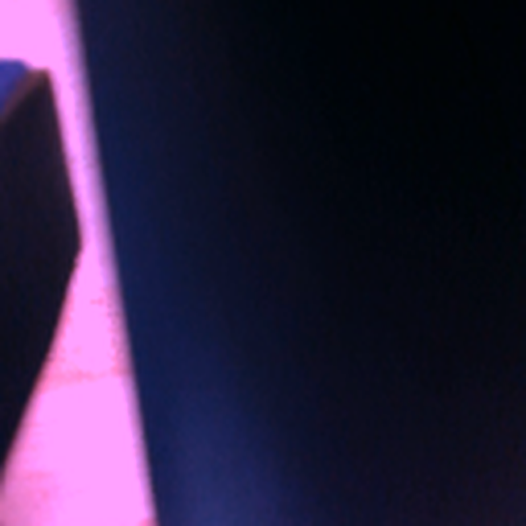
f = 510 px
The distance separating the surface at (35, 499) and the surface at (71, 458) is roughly 1.3 inches.
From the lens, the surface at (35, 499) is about 9.8 inches away.
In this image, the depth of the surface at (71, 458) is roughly 9.3 inches.
